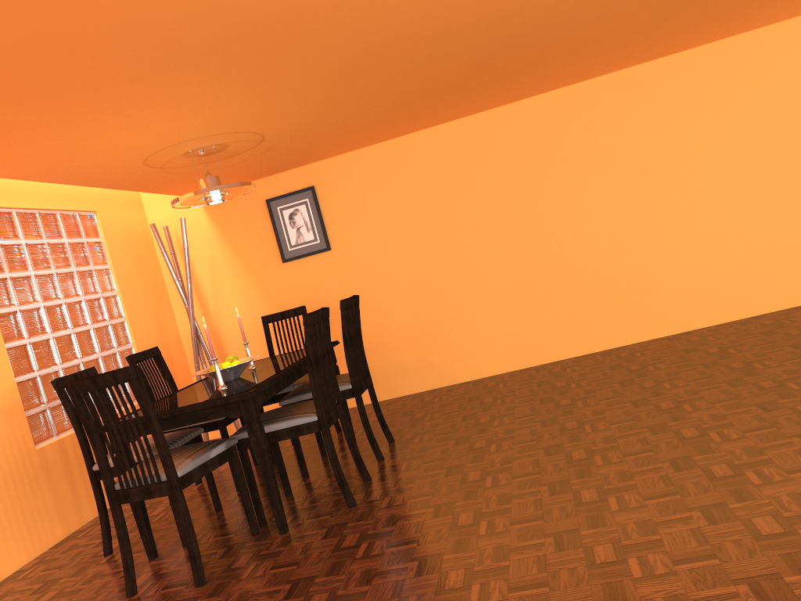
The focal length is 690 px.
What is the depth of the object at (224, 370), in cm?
325.6
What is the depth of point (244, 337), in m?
3.502
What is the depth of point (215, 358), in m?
2.955
